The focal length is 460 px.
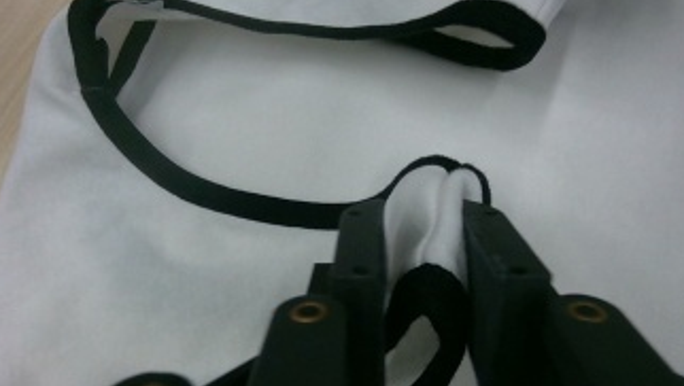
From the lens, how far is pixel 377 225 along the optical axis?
0.091 metres

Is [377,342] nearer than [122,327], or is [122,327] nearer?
[377,342]

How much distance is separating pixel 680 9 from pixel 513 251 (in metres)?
0.129

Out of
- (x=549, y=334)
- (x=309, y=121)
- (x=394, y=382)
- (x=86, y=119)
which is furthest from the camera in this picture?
(x=86, y=119)

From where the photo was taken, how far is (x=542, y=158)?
5.25 inches

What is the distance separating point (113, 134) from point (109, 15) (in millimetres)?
51

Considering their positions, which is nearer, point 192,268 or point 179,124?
point 192,268

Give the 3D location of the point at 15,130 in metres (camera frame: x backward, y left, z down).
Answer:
(-0.191, 0.127, -0.024)

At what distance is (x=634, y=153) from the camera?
12.7cm

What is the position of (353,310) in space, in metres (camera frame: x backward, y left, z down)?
(-0.074, -0.002, 0.019)

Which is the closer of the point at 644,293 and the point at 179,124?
the point at 644,293

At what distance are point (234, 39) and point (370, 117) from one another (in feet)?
0.229

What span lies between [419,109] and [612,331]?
0.102 meters

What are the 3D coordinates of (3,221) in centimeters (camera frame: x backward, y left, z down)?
(-17.2, 11.9, 1.0)

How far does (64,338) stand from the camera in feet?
0.478

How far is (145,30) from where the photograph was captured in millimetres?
195

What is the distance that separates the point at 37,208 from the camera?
0.171 meters

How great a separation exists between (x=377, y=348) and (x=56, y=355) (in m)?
0.117

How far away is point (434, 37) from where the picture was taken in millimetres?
160

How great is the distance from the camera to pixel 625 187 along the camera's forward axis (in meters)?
0.124

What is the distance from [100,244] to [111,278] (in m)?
0.014

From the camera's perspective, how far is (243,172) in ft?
0.513

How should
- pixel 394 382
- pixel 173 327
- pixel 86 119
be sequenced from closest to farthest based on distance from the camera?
pixel 394 382 → pixel 173 327 → pixel 86 119
